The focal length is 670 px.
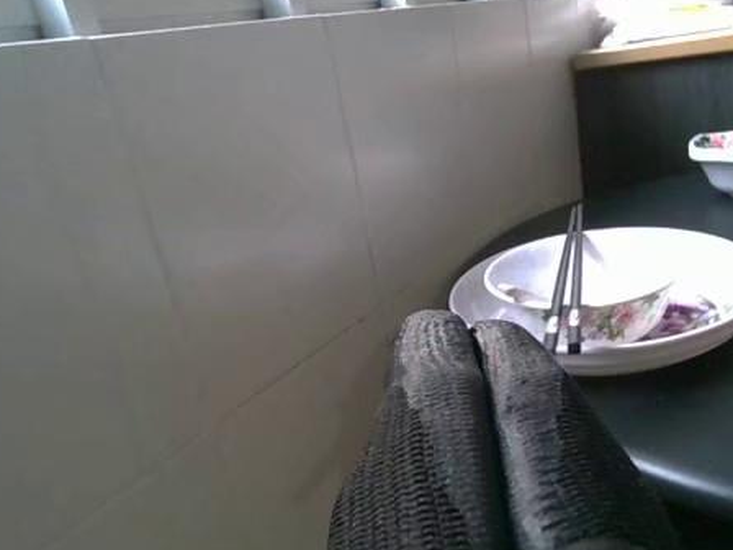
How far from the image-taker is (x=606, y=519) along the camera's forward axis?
59 mm

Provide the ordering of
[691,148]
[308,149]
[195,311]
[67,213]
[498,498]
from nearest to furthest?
[498,498], [67,213], [195,311], [308,149], [691,148]

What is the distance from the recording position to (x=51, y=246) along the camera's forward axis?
33.9 cm

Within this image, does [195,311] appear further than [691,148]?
No

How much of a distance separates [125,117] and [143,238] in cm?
6.6

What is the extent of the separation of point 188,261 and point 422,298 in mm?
271

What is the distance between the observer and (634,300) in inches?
14.86

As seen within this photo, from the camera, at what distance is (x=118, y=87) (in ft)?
1.195

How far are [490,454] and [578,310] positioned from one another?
320 mm

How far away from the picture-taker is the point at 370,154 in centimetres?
55.2

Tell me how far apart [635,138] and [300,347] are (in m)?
0.645

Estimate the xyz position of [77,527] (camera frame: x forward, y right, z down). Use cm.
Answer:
(36.0, -15.0, 13.2)

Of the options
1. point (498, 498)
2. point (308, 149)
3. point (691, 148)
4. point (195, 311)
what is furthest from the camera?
point (691, 148)

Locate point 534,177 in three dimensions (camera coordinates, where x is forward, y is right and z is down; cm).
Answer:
(83.3, 21.5, -12.4)

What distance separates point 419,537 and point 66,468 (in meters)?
0.340

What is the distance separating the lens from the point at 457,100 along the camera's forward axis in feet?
2.217

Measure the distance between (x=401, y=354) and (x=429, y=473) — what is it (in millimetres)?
27

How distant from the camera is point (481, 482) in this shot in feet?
0.205

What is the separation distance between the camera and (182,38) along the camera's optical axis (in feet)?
1.295

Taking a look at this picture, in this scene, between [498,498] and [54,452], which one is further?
[54,452]

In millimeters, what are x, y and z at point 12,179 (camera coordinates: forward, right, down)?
(323, -163, -44)

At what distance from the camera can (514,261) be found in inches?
19.32

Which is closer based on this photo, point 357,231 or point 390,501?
point 390,501
